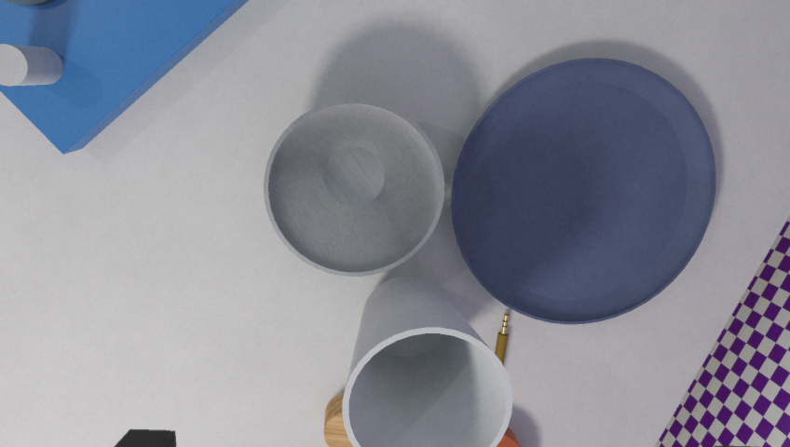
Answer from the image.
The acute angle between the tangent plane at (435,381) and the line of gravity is 7°.
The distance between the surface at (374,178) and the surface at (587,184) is 13 cm.
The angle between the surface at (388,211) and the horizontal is 48°.
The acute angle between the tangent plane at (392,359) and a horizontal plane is 83°.
